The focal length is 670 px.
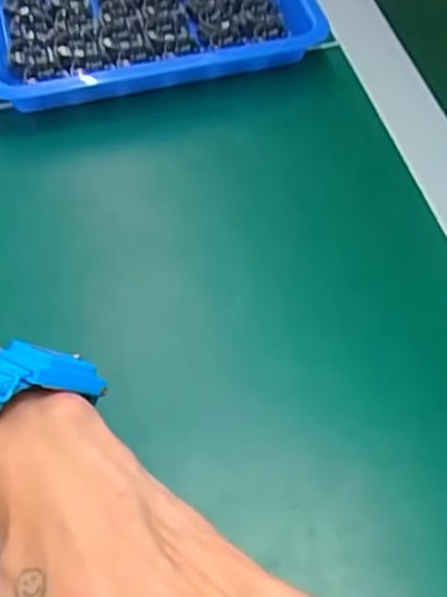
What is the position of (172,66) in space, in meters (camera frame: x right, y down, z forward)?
(-0.031, -0.138, 0.426)

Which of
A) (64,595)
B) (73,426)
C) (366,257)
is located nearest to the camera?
(64,595)

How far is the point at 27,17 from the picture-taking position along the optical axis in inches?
17.90

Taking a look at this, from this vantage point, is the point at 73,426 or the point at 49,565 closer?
the point at 49,565

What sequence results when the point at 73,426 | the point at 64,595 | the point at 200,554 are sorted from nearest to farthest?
the point at 64,595, the point at 200,554, the point at 73,426

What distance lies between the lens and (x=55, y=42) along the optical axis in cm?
46.7

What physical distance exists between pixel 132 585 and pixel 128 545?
0.016m

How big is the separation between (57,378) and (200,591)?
98 mm

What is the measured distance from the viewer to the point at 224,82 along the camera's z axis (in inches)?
17.84

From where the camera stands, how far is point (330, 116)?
1.469 ft

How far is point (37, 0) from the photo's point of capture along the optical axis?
0.482m

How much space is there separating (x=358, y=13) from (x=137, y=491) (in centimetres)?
61.1

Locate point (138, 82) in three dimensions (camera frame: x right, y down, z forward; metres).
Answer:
(-0.053, -0.131, 0.433)

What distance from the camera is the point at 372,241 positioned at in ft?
1.293

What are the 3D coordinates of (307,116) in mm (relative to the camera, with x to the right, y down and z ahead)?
(54, -115, 450)

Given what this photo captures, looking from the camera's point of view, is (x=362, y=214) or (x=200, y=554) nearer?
(x=200, y=554)

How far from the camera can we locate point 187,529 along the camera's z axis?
22.7cm

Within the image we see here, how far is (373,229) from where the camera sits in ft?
1.304

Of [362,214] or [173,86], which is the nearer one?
[362,214]

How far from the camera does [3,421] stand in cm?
24.6

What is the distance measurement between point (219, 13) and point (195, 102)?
0.232ft

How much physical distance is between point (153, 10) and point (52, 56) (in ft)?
0.251

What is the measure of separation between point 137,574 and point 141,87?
1.061 ft
